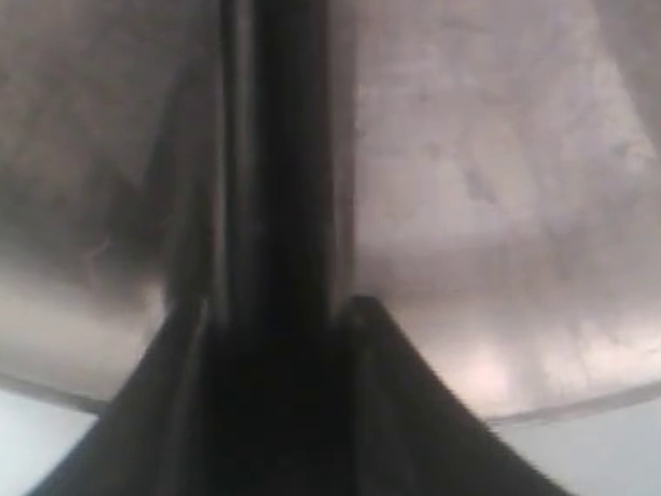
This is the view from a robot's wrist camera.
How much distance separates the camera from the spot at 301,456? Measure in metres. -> 0.113 m
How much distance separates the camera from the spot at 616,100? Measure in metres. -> 0.124 m
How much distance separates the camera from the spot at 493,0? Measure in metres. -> 0.115 m
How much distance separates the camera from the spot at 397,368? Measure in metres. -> 0.100 m
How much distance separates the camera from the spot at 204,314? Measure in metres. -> 0.113 m
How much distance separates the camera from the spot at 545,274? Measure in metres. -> 0.136 m
